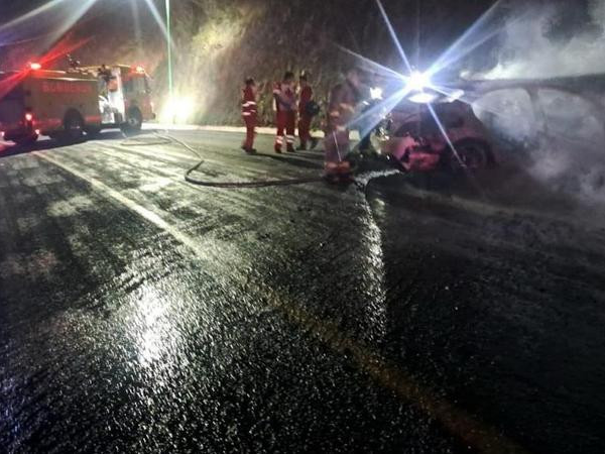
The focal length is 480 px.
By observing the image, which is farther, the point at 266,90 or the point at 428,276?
the point at 266,90

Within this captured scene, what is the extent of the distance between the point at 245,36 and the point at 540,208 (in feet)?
78.0

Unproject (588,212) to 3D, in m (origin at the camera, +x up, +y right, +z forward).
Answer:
(0.18, 3.43, 5.97)

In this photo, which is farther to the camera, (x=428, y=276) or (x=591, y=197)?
(x=591, y=197)

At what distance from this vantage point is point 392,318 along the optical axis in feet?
10.7

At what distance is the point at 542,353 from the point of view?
283 cm

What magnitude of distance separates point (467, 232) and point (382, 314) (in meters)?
2.28

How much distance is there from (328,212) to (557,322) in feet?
10.7

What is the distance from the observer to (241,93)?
25.3 metres

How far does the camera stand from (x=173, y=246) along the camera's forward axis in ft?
15.8

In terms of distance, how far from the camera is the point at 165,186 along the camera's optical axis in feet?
26.2

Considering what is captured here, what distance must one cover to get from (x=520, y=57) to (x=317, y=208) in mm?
11832

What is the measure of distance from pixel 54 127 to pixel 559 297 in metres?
16.8

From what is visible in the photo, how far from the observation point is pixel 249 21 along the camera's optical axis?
26.7 metres

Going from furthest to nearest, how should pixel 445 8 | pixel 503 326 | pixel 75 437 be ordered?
pixel 445 8, pixel 503 326, pixel 75 437

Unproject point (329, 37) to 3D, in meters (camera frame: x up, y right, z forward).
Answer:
(8.65, 1.20, 21.90)

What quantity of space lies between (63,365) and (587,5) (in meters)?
15.9

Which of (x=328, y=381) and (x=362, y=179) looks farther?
(x=362, y=179)

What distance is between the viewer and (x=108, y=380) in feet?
8.40

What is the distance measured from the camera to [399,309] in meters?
3.39

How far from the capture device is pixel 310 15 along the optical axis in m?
23.1

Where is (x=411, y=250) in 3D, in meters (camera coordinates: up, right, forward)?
(-0.23, 1.04, 4.63)

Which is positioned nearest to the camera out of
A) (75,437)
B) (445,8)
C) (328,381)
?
(75,437)
